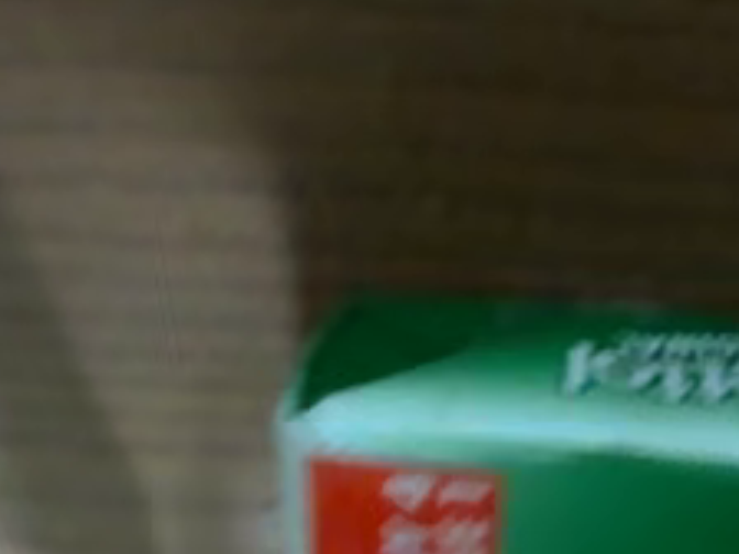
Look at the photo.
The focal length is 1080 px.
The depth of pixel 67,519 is 10.6 cm.
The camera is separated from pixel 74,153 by 9.0 cm.
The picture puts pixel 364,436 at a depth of 6.6 cm.
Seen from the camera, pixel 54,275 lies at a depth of 9.5 cm.
